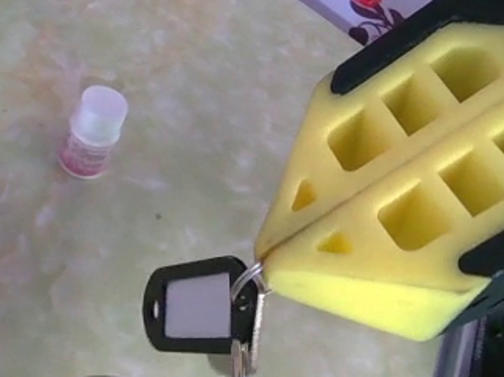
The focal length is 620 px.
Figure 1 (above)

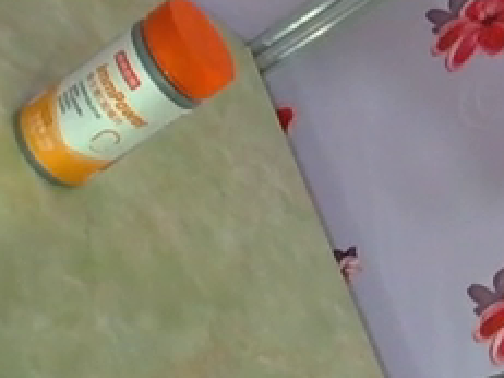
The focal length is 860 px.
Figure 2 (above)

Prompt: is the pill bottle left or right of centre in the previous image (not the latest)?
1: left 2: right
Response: 1: left

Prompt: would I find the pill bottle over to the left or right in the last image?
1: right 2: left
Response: 2: left

